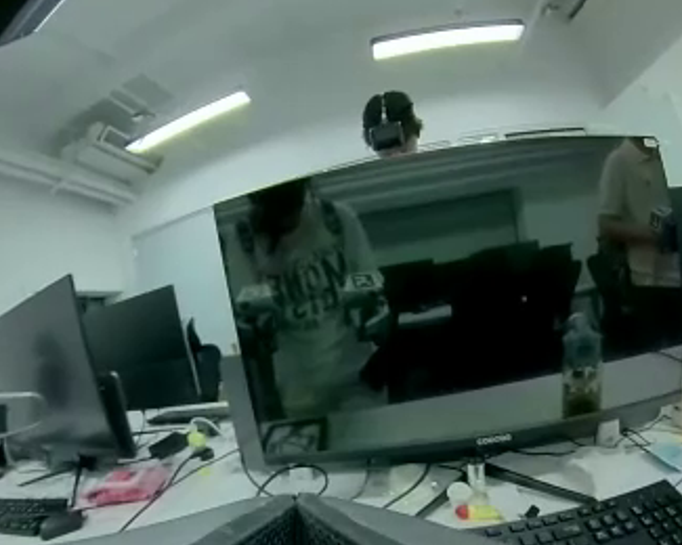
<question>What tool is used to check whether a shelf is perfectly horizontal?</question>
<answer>A spirit level</answer>
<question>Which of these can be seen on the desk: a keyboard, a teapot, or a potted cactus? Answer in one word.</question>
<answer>Keyboard</answer>
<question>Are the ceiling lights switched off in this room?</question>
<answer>No, the ceiling lights are on.</answer>
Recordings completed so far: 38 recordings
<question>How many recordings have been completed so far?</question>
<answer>38 recordings</answer>
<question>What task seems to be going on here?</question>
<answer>Handling handheld devices near a desk</answer>
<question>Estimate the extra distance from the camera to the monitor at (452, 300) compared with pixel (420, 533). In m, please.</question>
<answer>0.30m</answer>
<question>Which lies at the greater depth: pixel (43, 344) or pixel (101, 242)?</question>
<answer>pixel (101, 242)</answer>
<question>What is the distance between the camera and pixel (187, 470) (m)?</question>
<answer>0.54m</answer>
